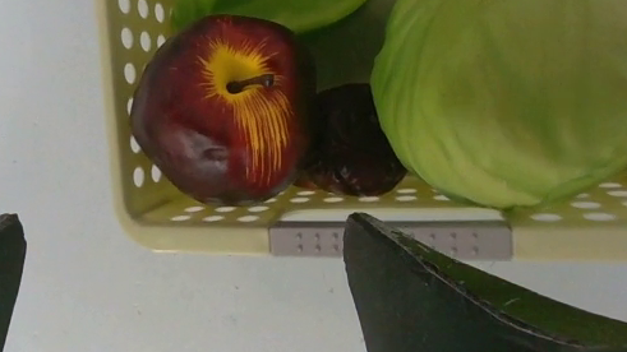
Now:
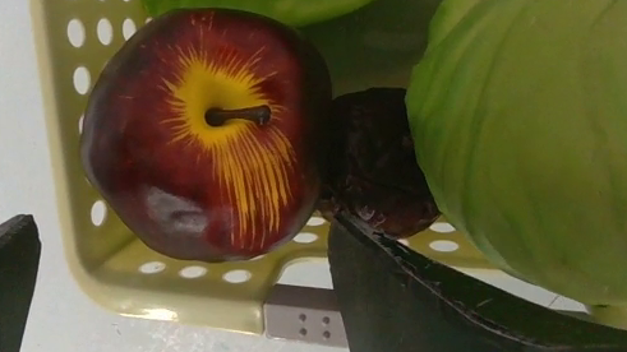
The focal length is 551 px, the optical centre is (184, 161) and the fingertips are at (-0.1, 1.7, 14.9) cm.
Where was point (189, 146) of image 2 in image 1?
[217, 101]
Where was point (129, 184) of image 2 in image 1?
[172, 129]
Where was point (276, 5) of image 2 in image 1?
[274, 20]
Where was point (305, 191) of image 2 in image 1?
[299, 138]
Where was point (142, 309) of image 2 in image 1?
[174, 245]
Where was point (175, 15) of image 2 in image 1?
[204, 19]
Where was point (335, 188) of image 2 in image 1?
[322, 152]
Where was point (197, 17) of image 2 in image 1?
[220, 18]
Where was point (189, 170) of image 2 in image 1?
[217, 118]
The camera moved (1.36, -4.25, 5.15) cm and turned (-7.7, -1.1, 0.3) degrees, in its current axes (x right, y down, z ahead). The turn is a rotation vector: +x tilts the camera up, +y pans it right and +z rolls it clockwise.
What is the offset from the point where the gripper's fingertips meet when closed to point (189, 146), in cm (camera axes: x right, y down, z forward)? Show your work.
Same point in image 1: (217, 101)
Lens distortion: small
Corrected for the turn = (217, 101) rotated by (7.7, 1.1, -0.3) degrees = (228, 24)
Disparity in y = 24 - 146 = -122 px
Pixels from centre = 24 - 161 = -137 px
Depth = (focal length * move down - pixels from centre * move ahead) / disparity = (551 * (-4.25) - (-137) * 5.15) / (-122) = (-2341.75 - (-705.55)) / (-122) = -1636.2 / (-122) = 13.4 cm
Right of the camera = (x - centre x) * depth / focal length = (189 - 184) * 13.4 / 551 = 0.1 cm
Down from the camera = (y - centre y) * depth / focal length = (146 - 161) * 13.4 / 551 = -0.4 cm
From the fingertips = (right, down, depth) - fingertips = (0.1, -0.4, 13.4) - (-0.1, 1.7, 14.9) = (0.2, -2.1, -1.5) cm
Between the fingers? no
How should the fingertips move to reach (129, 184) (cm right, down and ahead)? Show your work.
Same point in image 1: (172, 129)
Lens distortion: small
Corrected for the turn = (172, 129) rotated by (7.7, 1.1, -0.3) degrees = (182, 54)
Disparity in y = 54 - 184 = -130 px
Pixels from centre = 54 - 161 = -107 px
Depth = (focal length * move down - pixels from centre * move ahead) / disparity = (551 * (-4.25) - (-107) * 5.15) / (-130) = (-2341.75 - (-551.05)) / (-130) = -1790.7 / (-130) = 13.8 cm
Right of the camera = (x - centre x) * depth / focal length = (129 - 184) * 13.8 / 551 = -1.4 cm
Down from the camera = (y - centre y) * depth / focal length = (184 - 161) * 13.8 / 551 = 0.6 cm
From the fingertips = (right, down, depth) - fingertips = (-1.4, 0.6, 13.8) - (-0.1, 1.7, 14.9) = (-1.3, -1.1, -1.1) cm
Between the fingers? maybe
